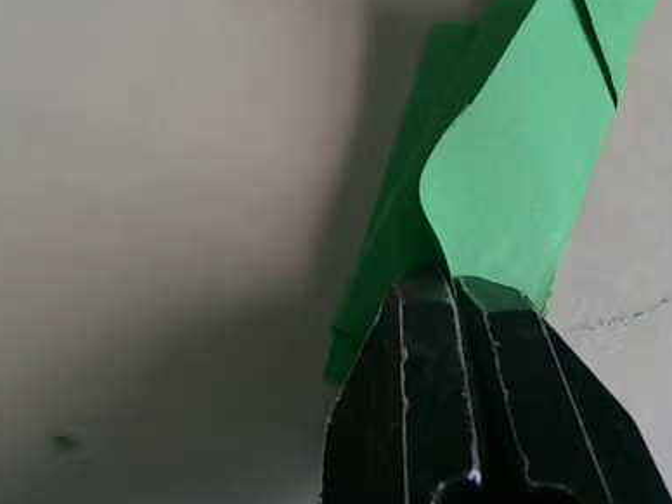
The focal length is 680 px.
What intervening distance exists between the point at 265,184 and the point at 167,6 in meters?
0.03

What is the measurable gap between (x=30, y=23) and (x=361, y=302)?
0.179 feet

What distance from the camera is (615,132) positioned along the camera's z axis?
0.14 metres

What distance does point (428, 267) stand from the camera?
0.10 metres

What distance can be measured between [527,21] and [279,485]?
81mm

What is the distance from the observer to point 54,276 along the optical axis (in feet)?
0.26

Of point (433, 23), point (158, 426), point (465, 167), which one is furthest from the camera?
point (433, 23)

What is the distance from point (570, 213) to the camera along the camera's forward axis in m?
0.12

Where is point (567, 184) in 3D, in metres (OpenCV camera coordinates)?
(0.041, -0.012, 0.117)

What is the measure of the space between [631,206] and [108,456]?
0.356ft

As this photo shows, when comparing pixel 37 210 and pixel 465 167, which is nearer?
pixel 37 210

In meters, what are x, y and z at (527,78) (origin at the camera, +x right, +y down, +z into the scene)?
(0.032, -0.029, 0.109)

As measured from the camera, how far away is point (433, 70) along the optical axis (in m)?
0.12

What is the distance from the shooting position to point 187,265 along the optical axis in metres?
0.09

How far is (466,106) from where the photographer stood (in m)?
0.10

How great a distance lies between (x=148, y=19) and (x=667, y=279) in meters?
0.11

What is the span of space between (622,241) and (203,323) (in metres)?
0.09

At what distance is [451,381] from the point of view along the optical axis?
6.8cm

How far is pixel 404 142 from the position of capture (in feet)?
0.36

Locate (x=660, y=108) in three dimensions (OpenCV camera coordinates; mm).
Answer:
(76, -33, 150)

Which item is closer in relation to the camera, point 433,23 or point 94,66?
point 94,66

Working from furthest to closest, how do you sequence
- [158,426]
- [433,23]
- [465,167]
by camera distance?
[433,23], [465,167], [158,426]
